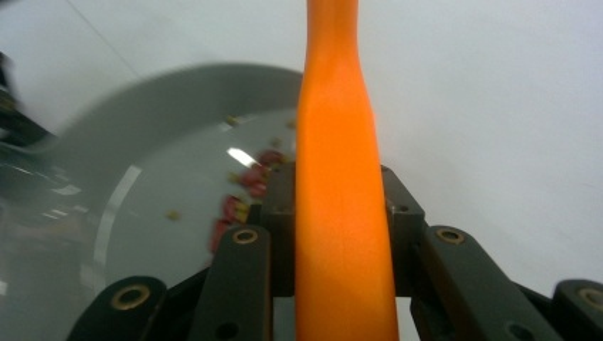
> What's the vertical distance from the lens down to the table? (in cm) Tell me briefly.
The camera is 14.8 centimetres above the table.
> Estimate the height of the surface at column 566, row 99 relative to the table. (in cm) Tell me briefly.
Relative to the table, the height of the surface at column 566, row 99 is 0.0 centimetres.
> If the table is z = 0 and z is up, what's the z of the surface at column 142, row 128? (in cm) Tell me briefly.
Relative to the table, the height of the surface at column 142, row 128 is 2.1 centimetres.
